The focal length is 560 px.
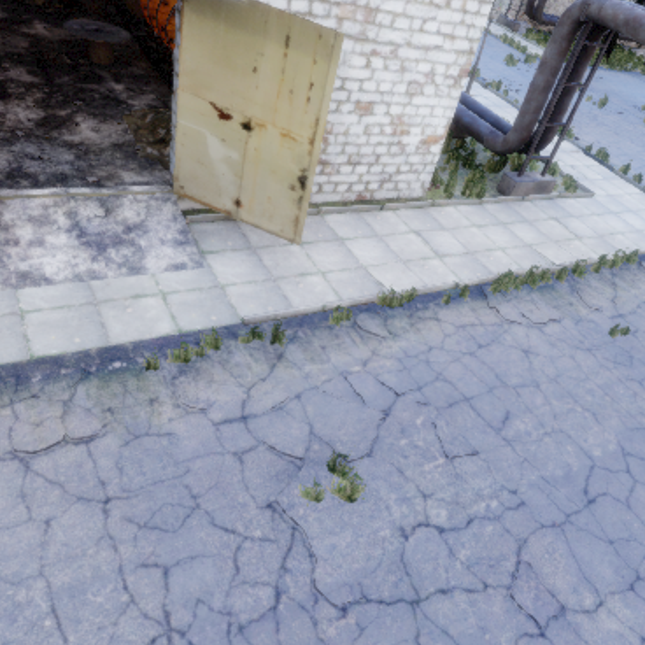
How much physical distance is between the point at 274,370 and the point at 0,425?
3.53 metres

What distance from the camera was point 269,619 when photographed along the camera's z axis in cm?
608

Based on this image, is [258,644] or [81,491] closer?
[258,644]

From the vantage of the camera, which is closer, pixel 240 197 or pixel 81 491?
pixel 81 491

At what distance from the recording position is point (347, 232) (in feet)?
40.6

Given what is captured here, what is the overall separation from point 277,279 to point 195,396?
325cm

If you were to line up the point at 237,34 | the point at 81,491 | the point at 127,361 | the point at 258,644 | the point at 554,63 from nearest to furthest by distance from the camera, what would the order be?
the point at 258,644, the point at 81,491, the point at 127,361, the point at 237,34, the point at 554,63

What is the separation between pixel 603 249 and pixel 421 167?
18.2 ft

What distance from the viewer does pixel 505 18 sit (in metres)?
37.1

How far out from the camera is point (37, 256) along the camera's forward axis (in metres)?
9.56

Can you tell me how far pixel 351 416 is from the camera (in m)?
8.34

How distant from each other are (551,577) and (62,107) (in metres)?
13.5

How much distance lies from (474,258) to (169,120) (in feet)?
25.0

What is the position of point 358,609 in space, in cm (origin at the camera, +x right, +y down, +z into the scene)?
(43, 319, 630)

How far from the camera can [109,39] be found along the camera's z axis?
1484cm

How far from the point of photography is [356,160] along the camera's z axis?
1277cm

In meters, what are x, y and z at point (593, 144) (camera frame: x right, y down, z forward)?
(11.03, -7.23, 21.58)

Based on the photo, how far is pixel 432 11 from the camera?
11084 millimetres

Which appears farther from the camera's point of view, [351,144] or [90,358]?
[351,144]

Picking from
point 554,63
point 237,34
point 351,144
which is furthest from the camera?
point 554,63

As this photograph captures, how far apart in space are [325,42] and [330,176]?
4.32m

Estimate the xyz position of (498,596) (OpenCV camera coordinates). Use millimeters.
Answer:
(2162, 3327, 6670)

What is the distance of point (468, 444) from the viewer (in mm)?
8350
